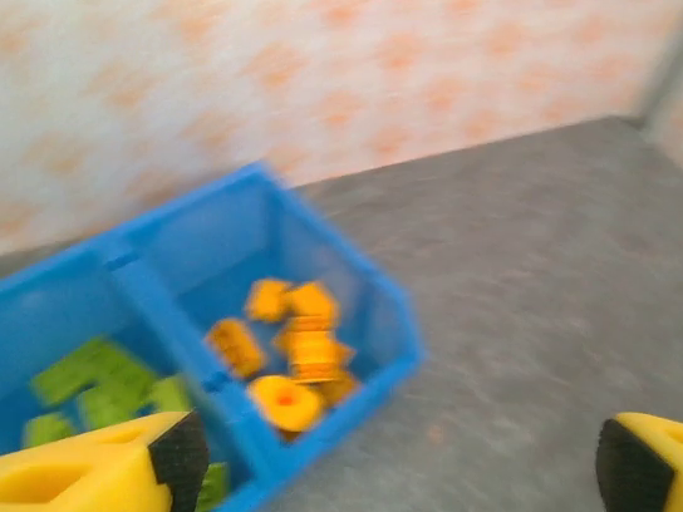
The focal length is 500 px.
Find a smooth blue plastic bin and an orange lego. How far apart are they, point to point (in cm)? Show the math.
Smooth blue plastic bin: pixel (148, 285), depth ≈ 37.7 cm
Orange lego: pixel (230, 335), depth ≈ 44.6 cm
Gap in the image plane ≈ 6.4 cm
Depth gap = 44.6 − 37.7 = 6.9 cm
Straight-line distance = √(gap in the image plane² + depth gap²) = √(6.4² + 6.9²) = 9.4 cm
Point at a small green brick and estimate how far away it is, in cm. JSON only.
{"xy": [48, 427], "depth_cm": 37.5}
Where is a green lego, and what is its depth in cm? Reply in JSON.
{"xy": [214, 492], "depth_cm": 37.1}
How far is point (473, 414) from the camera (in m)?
0.46
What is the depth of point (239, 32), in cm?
46.4
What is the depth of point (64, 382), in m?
0.42
